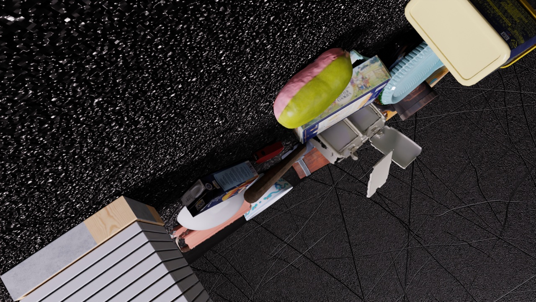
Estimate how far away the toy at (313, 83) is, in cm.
43.9
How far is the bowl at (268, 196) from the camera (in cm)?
98.0
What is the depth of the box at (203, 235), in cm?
84.8
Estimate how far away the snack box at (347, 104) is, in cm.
59.1
